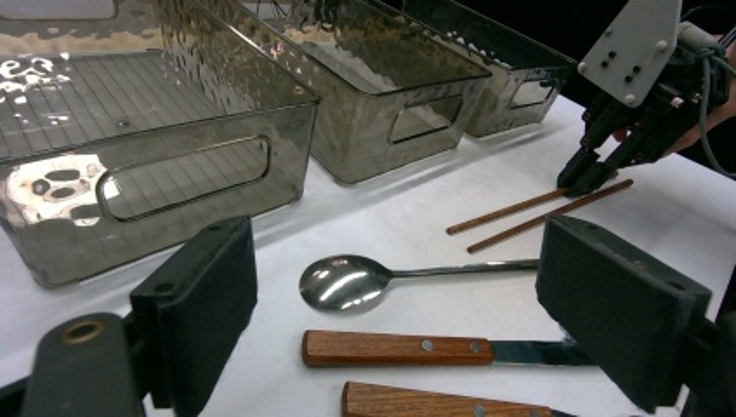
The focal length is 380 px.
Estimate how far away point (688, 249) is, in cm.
33.1
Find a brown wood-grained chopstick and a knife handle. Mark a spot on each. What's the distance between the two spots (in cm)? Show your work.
Brown wood-grained chopstick: pixel (624, 185), depth ≈ 39.0 cm
Knife handle: pixel (330, 348), depth ≈ 17.7 cm
Difference across the image ≈ 30.0 cm
Depth difference = 39.0 - 17.7 = 21.3 cm
Straight-line distance = sqrt(difference across the image^2 + depth difference^2) = sqrt(30.0^2 + 21.3^2) = 36.8 cm
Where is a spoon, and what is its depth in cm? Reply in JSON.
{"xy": [344, 282], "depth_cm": 21.7}
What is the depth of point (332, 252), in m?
0.23
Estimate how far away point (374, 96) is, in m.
0.24
